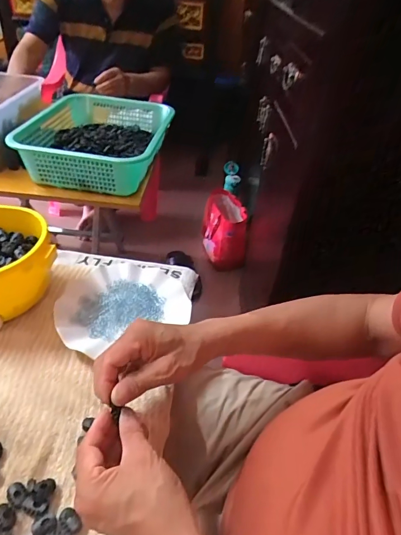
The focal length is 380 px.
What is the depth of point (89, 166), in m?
0.88
